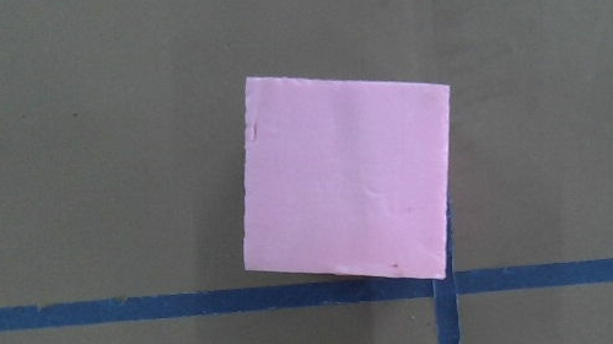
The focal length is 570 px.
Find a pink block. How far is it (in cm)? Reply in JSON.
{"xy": [348, 156], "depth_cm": 17.4}
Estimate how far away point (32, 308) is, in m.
0.23
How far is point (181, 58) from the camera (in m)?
0.23
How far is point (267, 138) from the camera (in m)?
0.17
